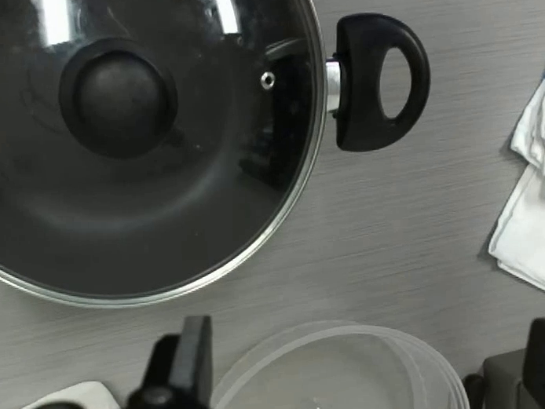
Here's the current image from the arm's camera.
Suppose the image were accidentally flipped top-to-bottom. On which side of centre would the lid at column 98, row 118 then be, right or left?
Left
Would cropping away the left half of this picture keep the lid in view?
No
